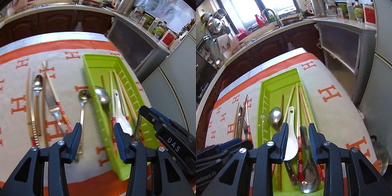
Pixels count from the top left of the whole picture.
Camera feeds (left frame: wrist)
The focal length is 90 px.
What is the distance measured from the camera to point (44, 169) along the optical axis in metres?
0.119

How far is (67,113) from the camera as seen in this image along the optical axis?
18.8 cm

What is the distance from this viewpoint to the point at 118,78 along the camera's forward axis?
0.272 m

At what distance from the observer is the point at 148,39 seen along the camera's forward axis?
0.465 meters

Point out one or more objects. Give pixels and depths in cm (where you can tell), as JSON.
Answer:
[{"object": "small spoon", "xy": [82, 98], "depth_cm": 20.8}, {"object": "orange-and-cream cloth", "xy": [6, 93]}, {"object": "fork", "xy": [52, 104], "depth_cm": 18.6}, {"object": "green tray", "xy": [97, 71], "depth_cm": 26.9}]

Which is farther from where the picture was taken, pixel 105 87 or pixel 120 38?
pixel 120 38

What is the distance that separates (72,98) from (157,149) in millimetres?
191

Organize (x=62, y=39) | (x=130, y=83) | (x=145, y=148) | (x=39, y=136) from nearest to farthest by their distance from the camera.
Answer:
(x=145, y=148), (x=39, y=136), (x=130, y=83), (x=62, y=39)

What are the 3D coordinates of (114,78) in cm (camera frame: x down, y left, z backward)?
(-5.8, -5.0, -27.3)

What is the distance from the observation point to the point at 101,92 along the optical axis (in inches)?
8.68

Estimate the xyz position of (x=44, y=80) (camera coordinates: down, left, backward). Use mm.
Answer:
(-45, 133, -203)

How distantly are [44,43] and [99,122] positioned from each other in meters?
0.360

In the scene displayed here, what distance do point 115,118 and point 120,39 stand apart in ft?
2.626

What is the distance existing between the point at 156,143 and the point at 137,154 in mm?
163

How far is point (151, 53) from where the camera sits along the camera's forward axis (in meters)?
0.489

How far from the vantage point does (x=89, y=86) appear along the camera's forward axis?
0.693ft

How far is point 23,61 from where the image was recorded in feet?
0.707

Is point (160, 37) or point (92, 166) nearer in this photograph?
point (92, 166)
